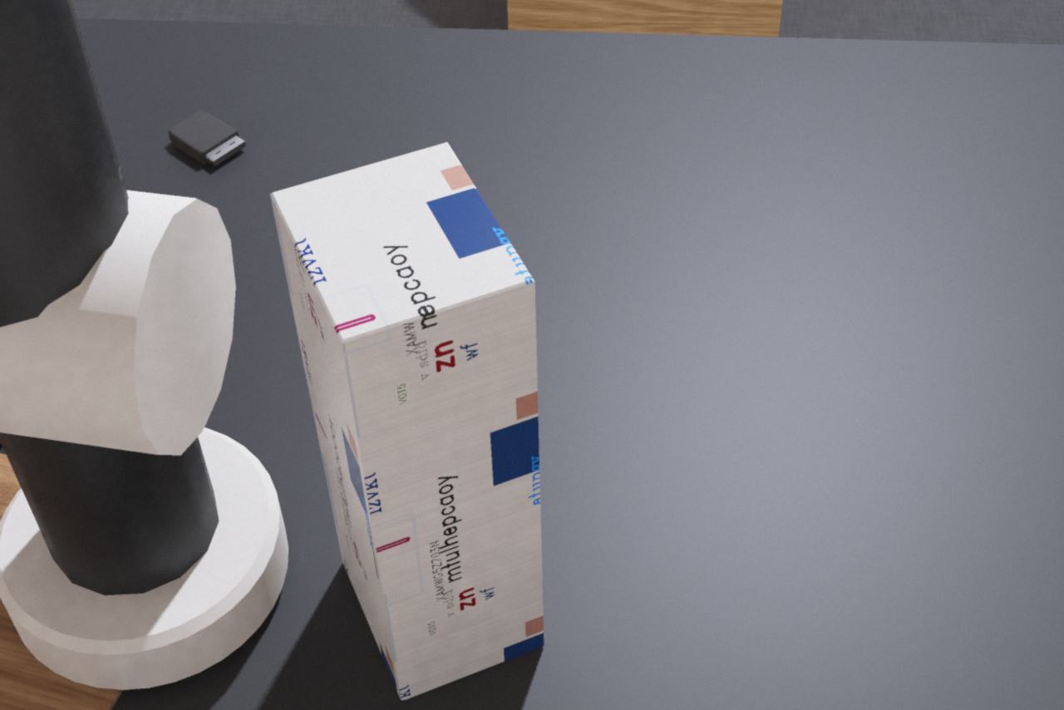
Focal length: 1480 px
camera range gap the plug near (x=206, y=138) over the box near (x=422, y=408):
14.1 inches
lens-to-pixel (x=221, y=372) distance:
22.1 inches
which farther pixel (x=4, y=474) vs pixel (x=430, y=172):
pixel (x=4, y=474)
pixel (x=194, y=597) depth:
23.6 inches
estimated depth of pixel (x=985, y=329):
29.3 inches
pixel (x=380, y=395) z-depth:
18.6 inches
